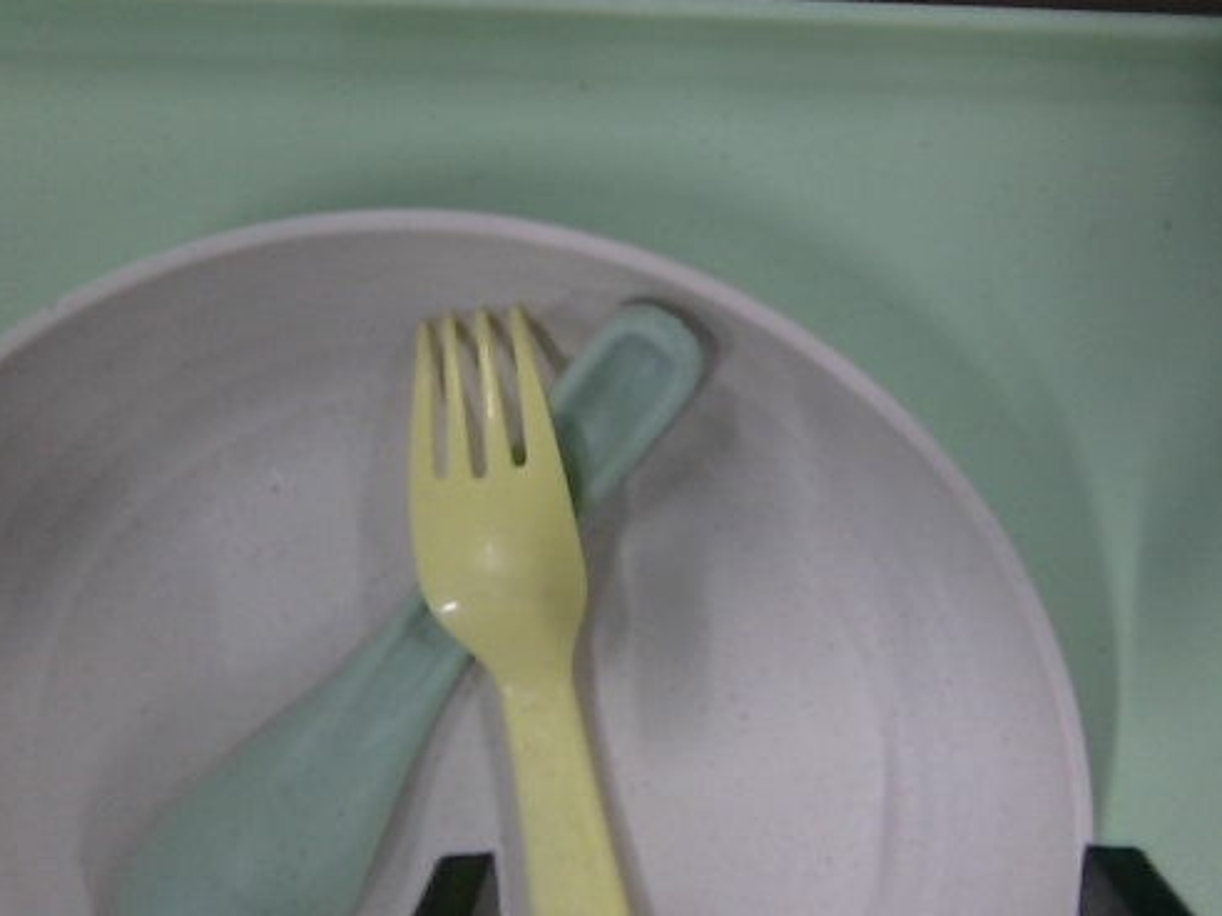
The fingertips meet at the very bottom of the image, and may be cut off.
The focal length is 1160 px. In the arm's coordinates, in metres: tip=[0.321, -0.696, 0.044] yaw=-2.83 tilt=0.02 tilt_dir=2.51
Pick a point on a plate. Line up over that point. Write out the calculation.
Plate: at (844, 728)
Where the gripper would land: (769, 795)
Gap right in the image ≈ 0.012 m
Gap up in the image ≈ 0.012 m
Image right, in the arm's axes = (cos(yaw), sin(yaw)) = (cos(-2.83), sin(-2.83)) = (-0.952, -0.307)
Image up, in the arm's axes = (-sin(yaw), cos(yaw)) = (0.307, -0.952)
Move = gap right × image right + gap up × image up = 0.012 × (-0.952, -0.307) + 0.012 × (0.307, -0.952) = (-0.008, -0.015) m
Target = tip + move = (0.321, -0.696) + (-0.008, -0.015) = (0.313, -0.711) m
Distance to move = √((-0.008)² + (-0.015)²) = 0.017 m
Lined up already (within 0.02 m)? 0.017 < 0.02, so yes
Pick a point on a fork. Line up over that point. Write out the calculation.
Fork: at (503, 593)
Where the gripper would land: (769, 795)
Gap right in the image ≈ -0.041 m
Gap up in the image ≈ 0.040 m
Image right, in the arm's axes = (cos(yaw), sin(yaw)) = (cos(-2.83), sin(-2.83)) = (-0.952, -0.307)
Image up, in the arm's axes = (-sin(yaw), cos(yaw)) = (0.307, -0.952)
Move = gap right × image right + gap up × image up = -0.041 × (-0.952, -0.307) + 0.040 × (0.307, -0.952) = (0.051, -0.025) m
Target = tip + move = (0.321, -0.696) + (0.051, -0.025) = (0.372, -0.721) m
Distance to move = √(0.051² + (-0.025)²) = 0.057 m
Lined up already (within 0.02 m)? 0.057 ≥ 0.02, so no
